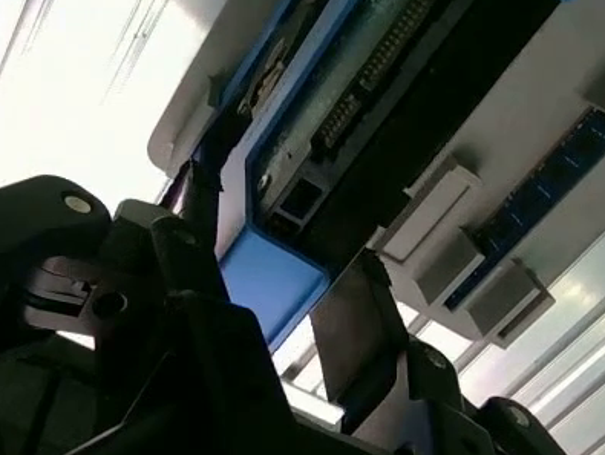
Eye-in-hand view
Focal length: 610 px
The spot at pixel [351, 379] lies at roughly 130 millimetres from the camera.
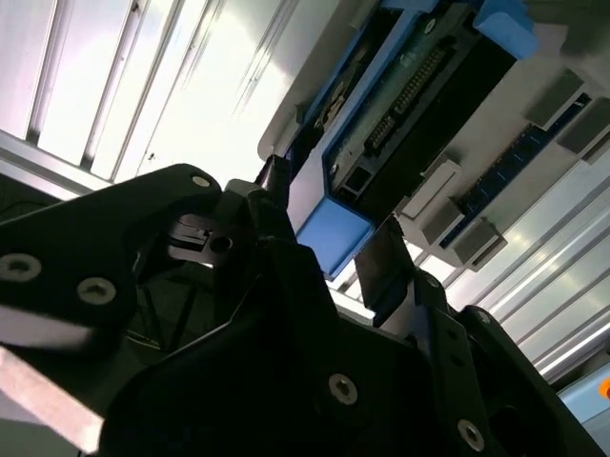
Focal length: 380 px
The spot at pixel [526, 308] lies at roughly 368 millimetres from the camera.
